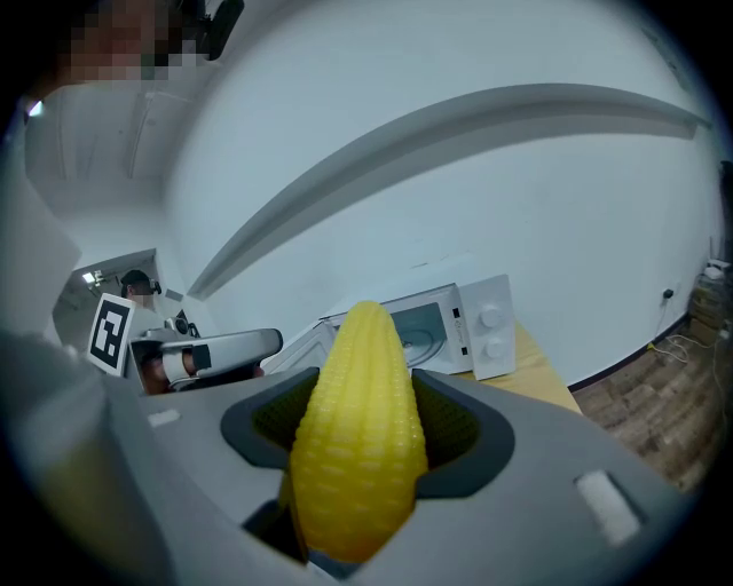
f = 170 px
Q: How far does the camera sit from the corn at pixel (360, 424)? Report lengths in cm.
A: roughly 7.5 cm
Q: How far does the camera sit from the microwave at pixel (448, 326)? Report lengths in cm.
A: roughly 36.0 cm
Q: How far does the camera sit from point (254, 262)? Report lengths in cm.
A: roughly 103.3 cm
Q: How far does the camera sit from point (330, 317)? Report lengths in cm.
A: roughly 45.4 cm
